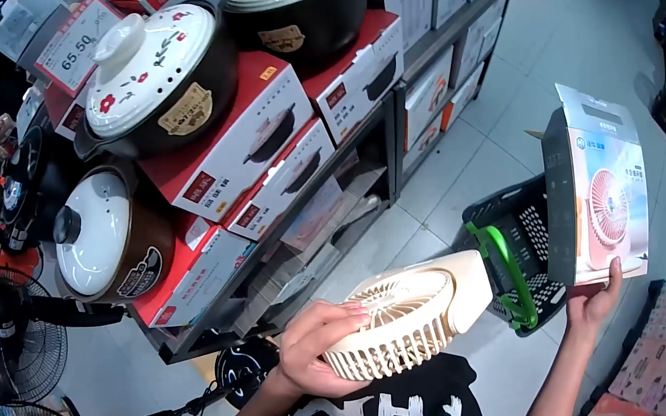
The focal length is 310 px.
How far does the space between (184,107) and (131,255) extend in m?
0.221

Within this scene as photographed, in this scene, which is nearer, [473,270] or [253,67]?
[473,270]

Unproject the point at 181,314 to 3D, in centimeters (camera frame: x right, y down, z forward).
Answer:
(-28.9, 19.7, 50.7)

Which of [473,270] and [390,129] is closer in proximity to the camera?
[473,270]

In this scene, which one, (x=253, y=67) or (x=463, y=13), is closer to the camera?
(x=253, y=67)

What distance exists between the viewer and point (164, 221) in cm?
43.3

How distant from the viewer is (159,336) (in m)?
0.574

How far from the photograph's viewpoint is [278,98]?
1.265 ft

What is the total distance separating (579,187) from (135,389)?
8.671ft

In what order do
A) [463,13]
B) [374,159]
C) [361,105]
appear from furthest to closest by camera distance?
[374,159], [463,13], [361,105]

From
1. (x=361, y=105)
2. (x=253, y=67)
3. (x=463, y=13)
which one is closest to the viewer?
(x=253, y=67)

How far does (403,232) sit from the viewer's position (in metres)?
1.429

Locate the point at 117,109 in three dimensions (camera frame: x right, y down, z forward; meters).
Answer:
(-0.221, -0.108, 0.248)

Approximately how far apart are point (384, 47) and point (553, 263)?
0.452 metres

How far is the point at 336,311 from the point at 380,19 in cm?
47.1

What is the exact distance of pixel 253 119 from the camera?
375 mm

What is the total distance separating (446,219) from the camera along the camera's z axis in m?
1.411

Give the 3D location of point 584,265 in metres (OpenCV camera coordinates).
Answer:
(0.350, 0.069, 0.312)

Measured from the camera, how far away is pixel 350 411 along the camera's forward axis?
29.2 centimetres

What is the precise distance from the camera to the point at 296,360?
0.839 feet

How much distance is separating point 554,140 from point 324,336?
1.375ft

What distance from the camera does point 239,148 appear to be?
1.286 feet

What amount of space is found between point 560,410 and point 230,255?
0.620 meters
